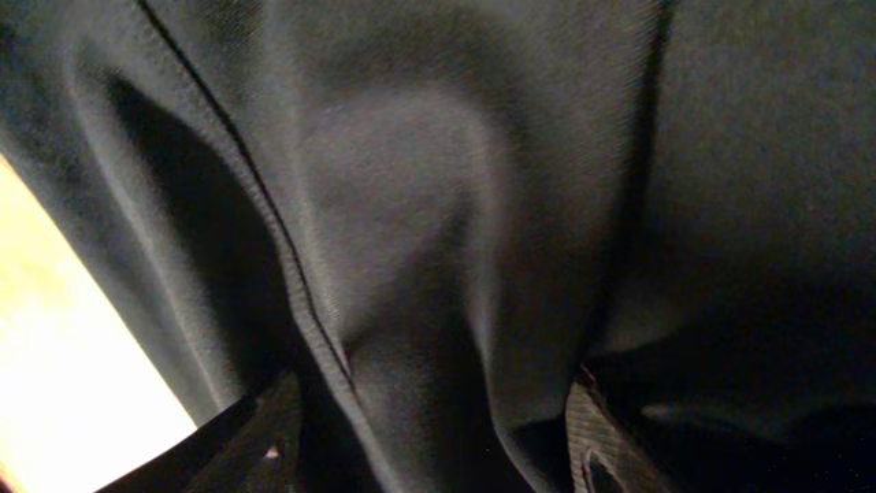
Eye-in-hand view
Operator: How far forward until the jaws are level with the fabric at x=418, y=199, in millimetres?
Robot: 16 millimetres.
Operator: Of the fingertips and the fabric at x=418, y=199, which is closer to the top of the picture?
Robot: The fabric at x=418, y=199.
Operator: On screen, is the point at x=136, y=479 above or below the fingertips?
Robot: Below.
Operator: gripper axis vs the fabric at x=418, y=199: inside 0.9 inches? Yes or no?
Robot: No.
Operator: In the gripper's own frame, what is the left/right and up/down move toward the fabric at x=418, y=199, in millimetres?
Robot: Left by 3 millimetres, up by 41 millimetres.
